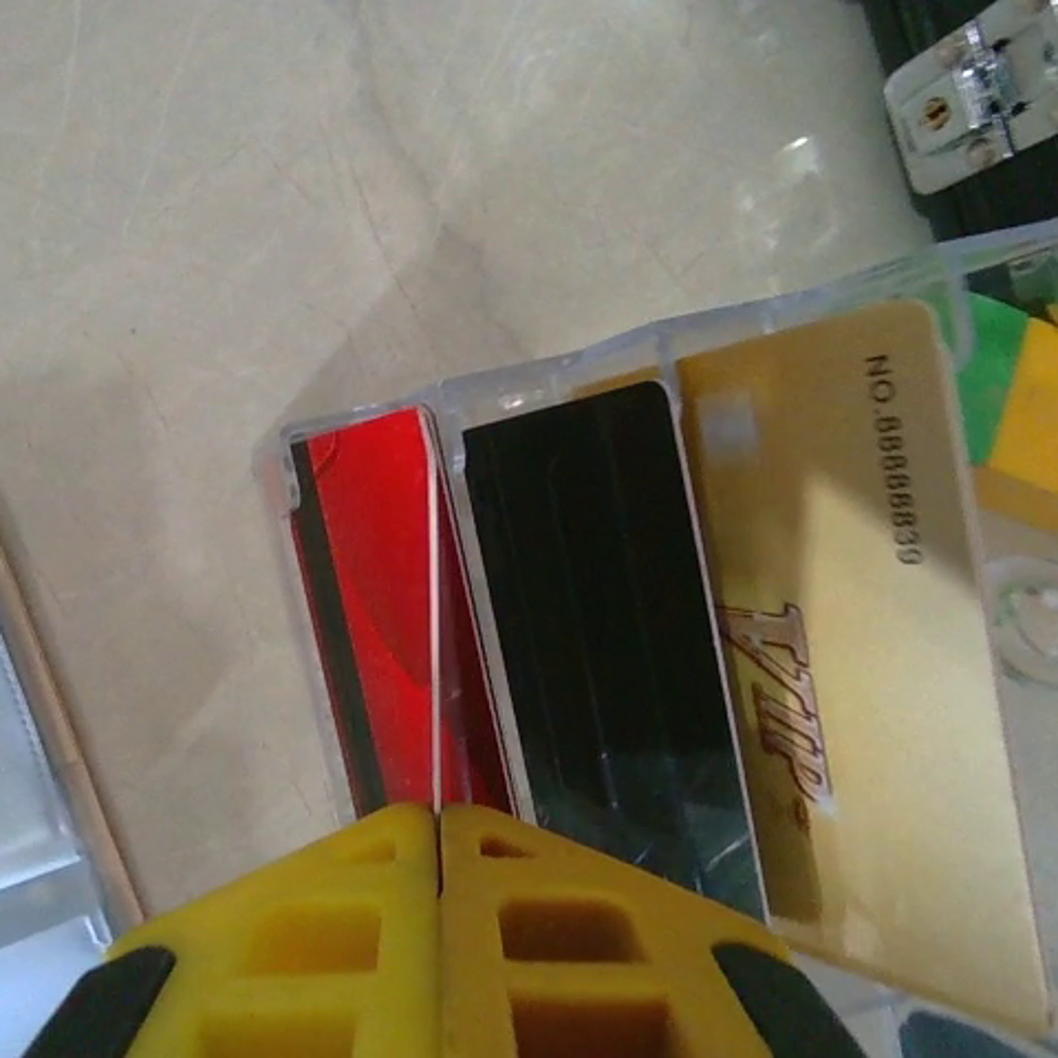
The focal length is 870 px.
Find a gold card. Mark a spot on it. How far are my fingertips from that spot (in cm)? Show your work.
Where the fingertips would meet: pixel (440, 858), depth ≈ 9.3 cm
Gold card: pixel (825, 450), depth ≈ 10.5 cm
Ahead = object depth - fingertip depth = 10.5 - 9.3 = 1.2 cm
Right of the fingertips ≈ 4.7 cm
Down from the fingertips ≈ -4.5 cm
Distance = sqrt(ahead^2 + right^2 + down^2) = sqrt(1.2^2 + 4.7^2 + (-4.5)^2) = 6.6 cm
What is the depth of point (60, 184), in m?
0.17
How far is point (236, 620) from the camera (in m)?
0.18
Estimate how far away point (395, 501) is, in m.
0.14
